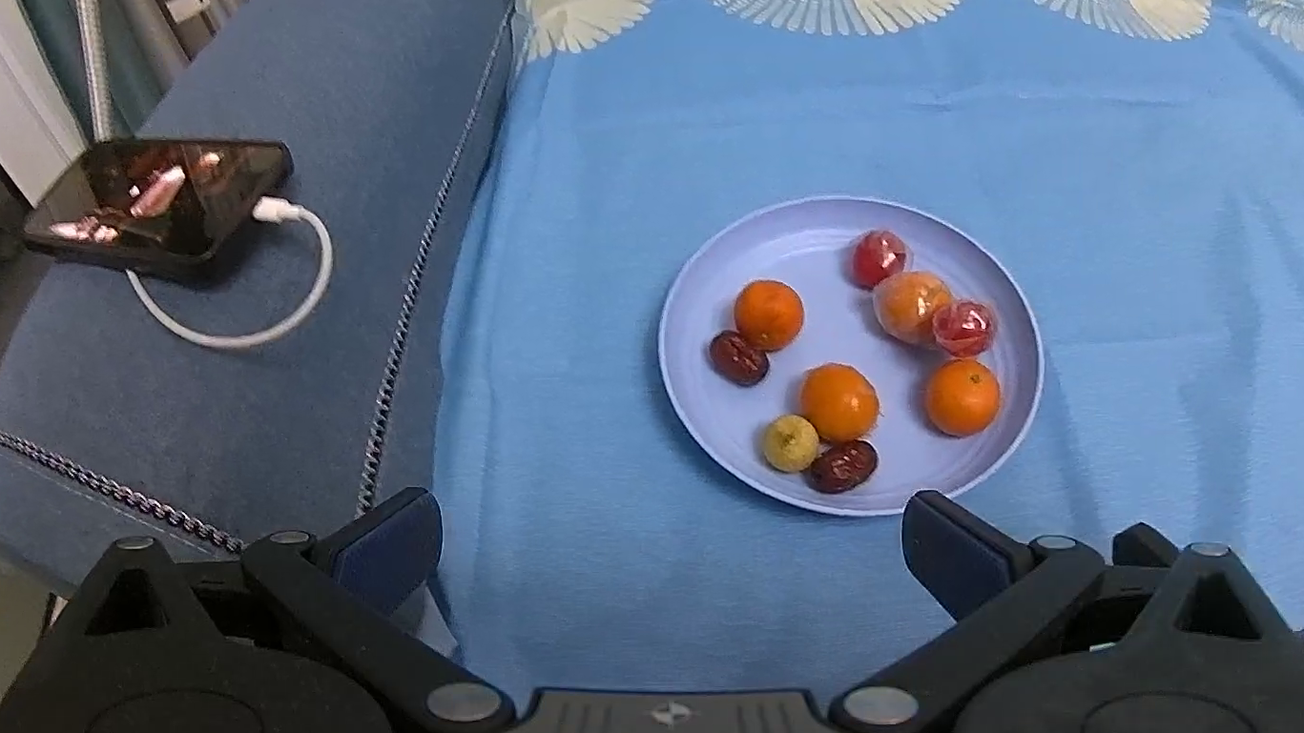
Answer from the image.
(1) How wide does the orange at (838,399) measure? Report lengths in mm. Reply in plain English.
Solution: The estimated width of the orange at (838,399) is 40 mm.
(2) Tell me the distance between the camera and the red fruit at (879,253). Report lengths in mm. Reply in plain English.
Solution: The picture puts the red fruit at (879,253) at a depth of 380 mm.
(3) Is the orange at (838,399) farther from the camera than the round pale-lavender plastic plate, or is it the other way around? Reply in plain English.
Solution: Between the orange at (838,399) and the round pale-lavender plastic plate, the object deeper in the scene is the round pale-lavender plastic plate.
